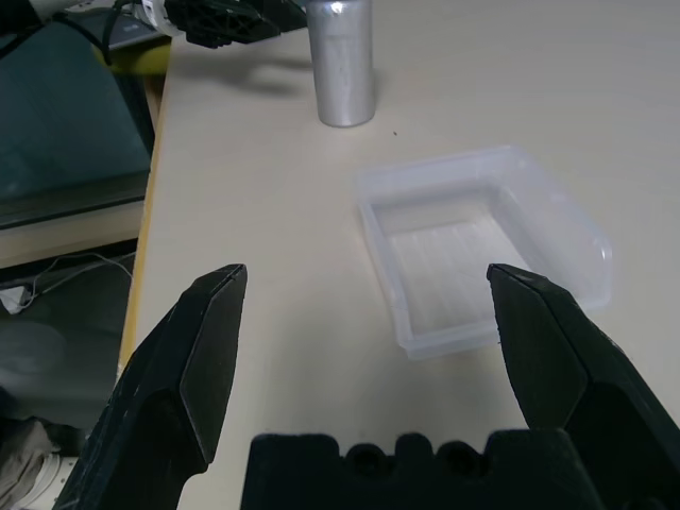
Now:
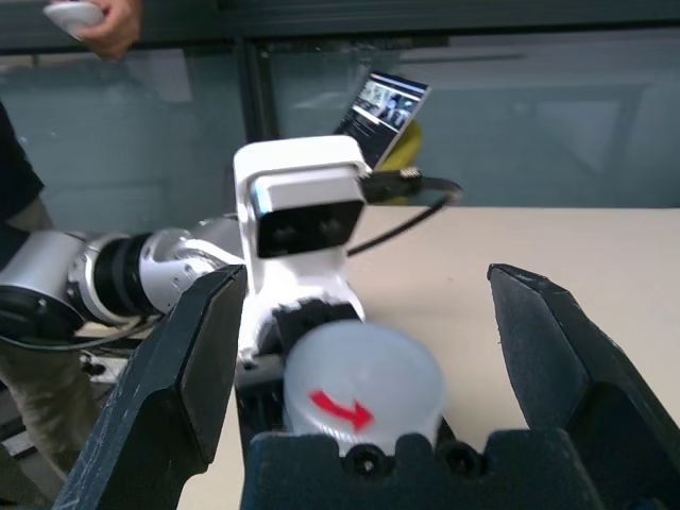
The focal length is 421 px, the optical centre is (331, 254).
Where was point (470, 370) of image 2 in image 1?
[399, 92]
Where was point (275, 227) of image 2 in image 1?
out of view
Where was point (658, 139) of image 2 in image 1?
out of view
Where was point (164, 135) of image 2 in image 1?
out of view
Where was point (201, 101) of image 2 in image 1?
out of view
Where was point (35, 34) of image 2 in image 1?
out of view
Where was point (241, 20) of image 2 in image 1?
out of view
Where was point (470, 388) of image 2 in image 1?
[404, 100]
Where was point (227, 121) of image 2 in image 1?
out of view
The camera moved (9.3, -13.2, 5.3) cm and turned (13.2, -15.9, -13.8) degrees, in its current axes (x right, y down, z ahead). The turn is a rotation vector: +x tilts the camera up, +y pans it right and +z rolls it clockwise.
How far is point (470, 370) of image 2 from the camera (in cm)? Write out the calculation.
Match in image 1: (399, 92)
Lens distortion: small
Without the rotation = (399, 92) rotated by (-13.2, 15.9, 13.8) degrees = (547, 221)
Shift in y = 221 - 370 = -149 px
Pixels from centre = 221 - 254 = -33 px
Depth = (focal length * move down - pixels from centre * move ahead) / shift = (421 * (-13.2) - (-33) * 5.3) / (-149) = (-5557.2 - (-174.9)) / (-149) = -5382.3 / (-149) = 36.1 cm
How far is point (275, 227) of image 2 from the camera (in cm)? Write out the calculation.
Match in image 1: out of view, so can't triangulate
Depth by eye ~ 16.8 cm
